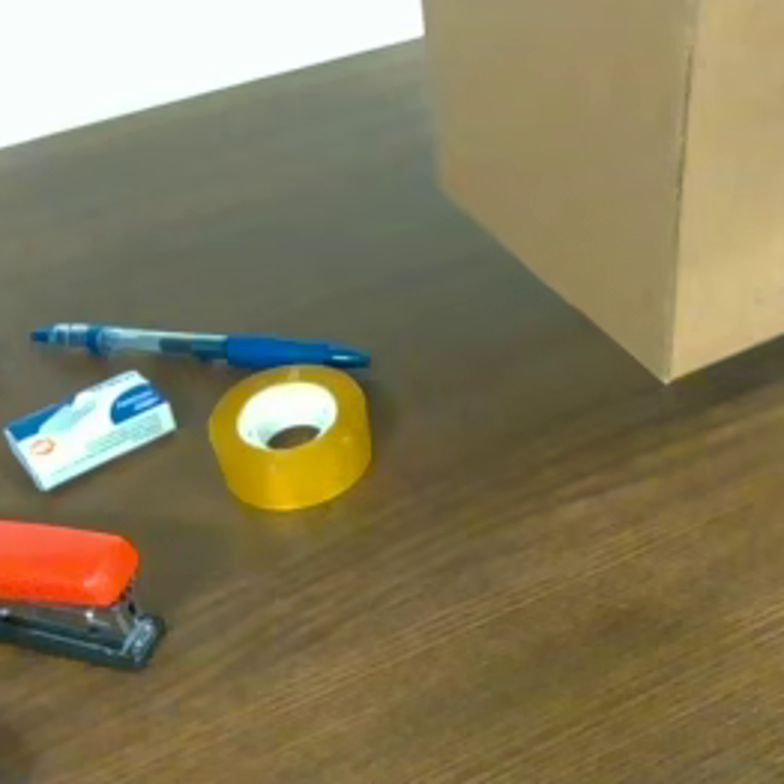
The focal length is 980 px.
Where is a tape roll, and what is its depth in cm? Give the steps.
Position in the image: (282, 405)
Edge pixels: (217, 456), (365, 419)
Apparent size = sqrt((365 - 217)^2 + (456 - 419)^2) = 153 px
Physical size ≈ 5.0 cm
Distance from the camera = focal length * physical size / apparent size = 980 * 5.0 / 153 = 32.0 cm
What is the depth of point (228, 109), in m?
0.56
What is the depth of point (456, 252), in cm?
43.2
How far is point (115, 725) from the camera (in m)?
0.27
